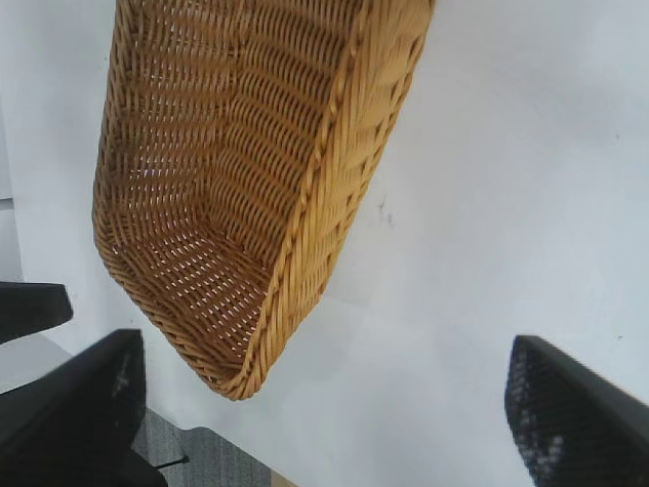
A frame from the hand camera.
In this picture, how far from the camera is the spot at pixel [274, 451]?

15.7 in

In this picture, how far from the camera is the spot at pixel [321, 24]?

12.3 in

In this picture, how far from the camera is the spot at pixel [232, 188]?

14.8 in

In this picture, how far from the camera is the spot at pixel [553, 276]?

10.2 in

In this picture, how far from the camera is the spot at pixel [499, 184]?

10.6 in

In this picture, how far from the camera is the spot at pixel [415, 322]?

12.2 in

